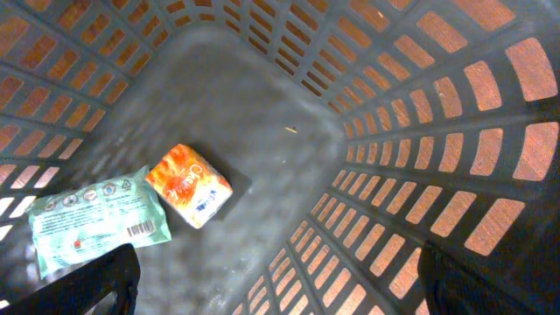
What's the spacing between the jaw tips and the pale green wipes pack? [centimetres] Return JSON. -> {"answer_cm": 25.5}
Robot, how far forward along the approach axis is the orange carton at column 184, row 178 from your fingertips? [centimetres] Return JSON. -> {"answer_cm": 17.4}
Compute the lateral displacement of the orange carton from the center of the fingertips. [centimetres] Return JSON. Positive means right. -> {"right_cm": -9.6}
